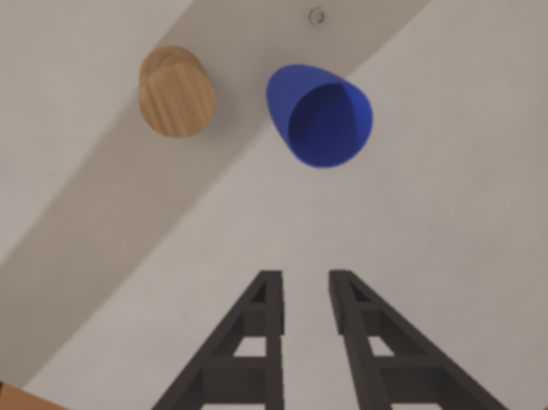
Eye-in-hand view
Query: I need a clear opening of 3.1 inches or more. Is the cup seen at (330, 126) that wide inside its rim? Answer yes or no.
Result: no
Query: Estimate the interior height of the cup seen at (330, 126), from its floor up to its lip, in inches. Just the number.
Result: 2.4
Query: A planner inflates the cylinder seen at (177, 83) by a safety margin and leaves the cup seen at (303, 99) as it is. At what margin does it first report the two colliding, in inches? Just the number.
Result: 1.2
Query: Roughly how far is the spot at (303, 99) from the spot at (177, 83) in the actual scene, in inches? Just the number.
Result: 3.6
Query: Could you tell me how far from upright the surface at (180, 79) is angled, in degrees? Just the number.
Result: 90
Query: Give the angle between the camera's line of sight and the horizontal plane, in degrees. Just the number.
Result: 58
